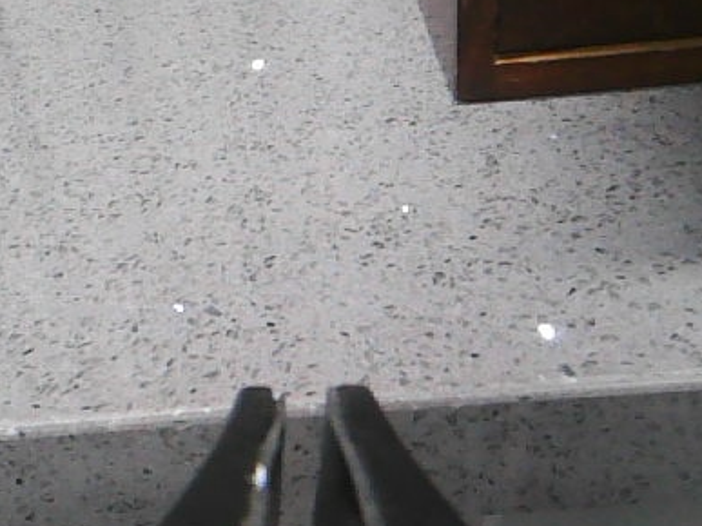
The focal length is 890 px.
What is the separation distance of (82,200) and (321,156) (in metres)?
0.070

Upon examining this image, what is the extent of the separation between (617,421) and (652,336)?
0.021 meters

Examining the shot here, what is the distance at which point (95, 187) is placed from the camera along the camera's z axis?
0.253 m

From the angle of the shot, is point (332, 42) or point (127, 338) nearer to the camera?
point (127, 338)

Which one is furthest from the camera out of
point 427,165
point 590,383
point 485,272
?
point 427,165

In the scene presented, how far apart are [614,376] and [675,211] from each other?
0.062 metres

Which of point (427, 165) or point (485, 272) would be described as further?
point (427, 165)

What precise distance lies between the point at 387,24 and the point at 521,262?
0.143m

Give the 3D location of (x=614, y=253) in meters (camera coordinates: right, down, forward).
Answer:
(0.063, -0.003, 0.220)

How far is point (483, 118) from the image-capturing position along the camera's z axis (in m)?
0.270

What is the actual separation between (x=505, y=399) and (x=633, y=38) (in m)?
0.136

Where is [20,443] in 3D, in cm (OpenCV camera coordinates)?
(-6.8, 3.7, 18.4)

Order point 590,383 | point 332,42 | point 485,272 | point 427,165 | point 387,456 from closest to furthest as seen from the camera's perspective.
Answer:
point 387,456
point 590,383
point 485,272
point 427,165
point 332,42

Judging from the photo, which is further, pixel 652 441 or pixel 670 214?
pixel 670 214

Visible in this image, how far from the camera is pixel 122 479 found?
0.191 metres

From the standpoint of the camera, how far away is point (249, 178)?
25.3 centimetres

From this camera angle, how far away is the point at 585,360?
19.3cm

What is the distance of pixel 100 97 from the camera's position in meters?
0.297

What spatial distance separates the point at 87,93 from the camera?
29.9 centimetres

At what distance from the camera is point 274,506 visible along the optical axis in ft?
0.308

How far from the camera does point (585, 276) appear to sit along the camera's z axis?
0.700 feet

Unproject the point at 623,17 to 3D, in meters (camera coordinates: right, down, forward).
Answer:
(0.080, -0.072, 0.263)

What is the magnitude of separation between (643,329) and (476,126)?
0.091 metres
